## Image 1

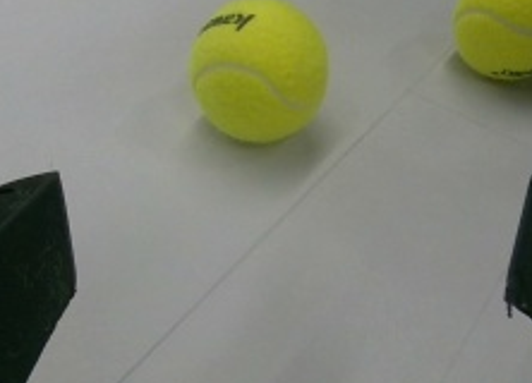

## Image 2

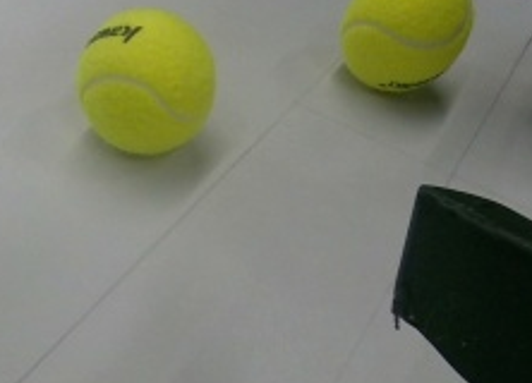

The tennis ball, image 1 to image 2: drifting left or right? left
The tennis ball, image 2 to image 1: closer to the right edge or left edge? right edge
